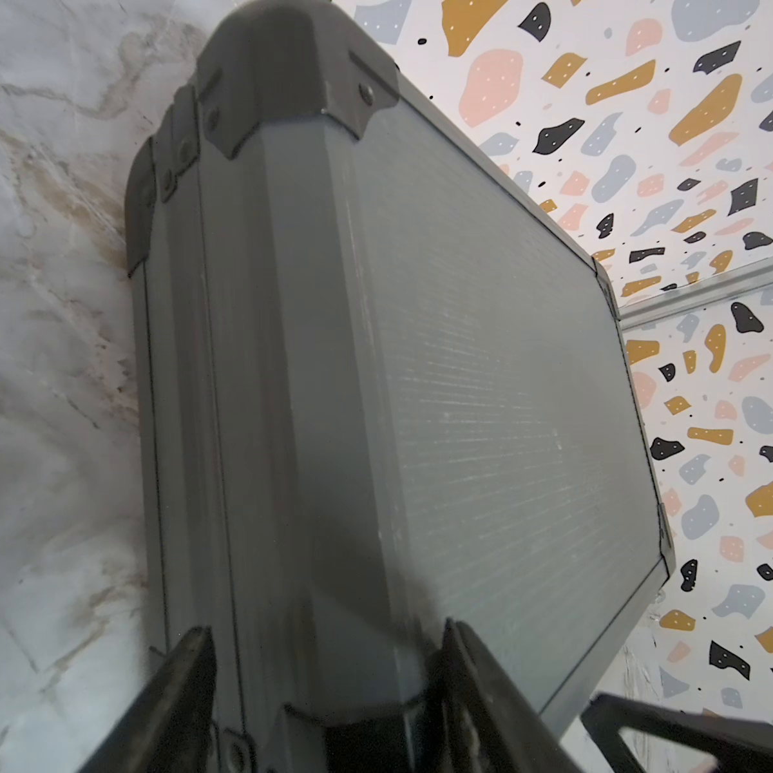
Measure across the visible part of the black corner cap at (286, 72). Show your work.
Physical span ≈ 5.5 cm
Edge pixels: (198, 86), (389, 57)
Span in pixels = √((389 - 198)² + (86 - 57)²) = 193 px
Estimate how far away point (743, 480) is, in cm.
59.4
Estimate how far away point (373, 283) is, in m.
0.103
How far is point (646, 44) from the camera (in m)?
0.337
